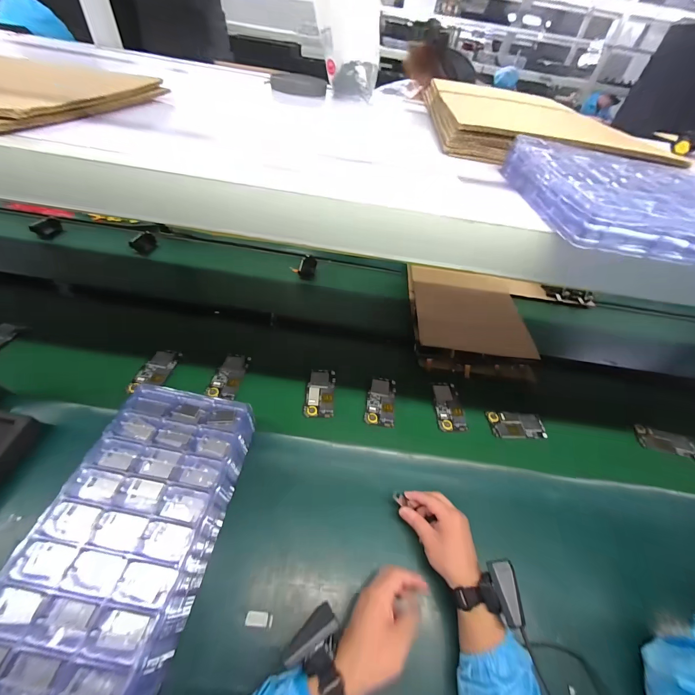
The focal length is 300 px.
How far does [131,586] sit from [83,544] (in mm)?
91

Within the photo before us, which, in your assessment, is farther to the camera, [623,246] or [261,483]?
[261,483]

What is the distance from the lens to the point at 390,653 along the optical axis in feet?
1.16

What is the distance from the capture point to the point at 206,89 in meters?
0.55

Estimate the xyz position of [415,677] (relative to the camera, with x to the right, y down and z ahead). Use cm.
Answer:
(8.9, 43.3, 39.8)

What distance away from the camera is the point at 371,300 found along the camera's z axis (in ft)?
3.24

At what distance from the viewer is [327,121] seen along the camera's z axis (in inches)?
23.96

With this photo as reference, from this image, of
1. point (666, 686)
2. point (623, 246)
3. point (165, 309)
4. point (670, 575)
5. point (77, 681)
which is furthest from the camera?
point (165, 309)

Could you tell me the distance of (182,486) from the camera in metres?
0.46

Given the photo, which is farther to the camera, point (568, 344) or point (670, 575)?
point (568, 344)

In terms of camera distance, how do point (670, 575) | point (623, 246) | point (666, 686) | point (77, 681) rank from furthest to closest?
point (670, 575)
point (666, 686)
point (77, 681)
point (623, 246)

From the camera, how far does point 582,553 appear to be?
0.51m

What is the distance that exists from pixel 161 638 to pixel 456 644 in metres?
0.38

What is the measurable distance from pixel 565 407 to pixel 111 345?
130.9cm

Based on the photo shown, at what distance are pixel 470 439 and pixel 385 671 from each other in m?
0.64

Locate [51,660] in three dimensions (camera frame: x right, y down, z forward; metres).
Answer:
(-0.322, 0.340, 0.330)

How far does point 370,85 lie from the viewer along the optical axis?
59.9 cm

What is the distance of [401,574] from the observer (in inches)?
16.33

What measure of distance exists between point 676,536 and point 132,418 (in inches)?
38.55

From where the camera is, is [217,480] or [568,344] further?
[568,344]

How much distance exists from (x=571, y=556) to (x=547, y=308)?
82.0 centimetres

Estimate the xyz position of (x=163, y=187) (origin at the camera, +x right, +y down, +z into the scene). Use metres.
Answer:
(-0.252, -0.219, 0.416)

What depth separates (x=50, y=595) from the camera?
0.36 metres
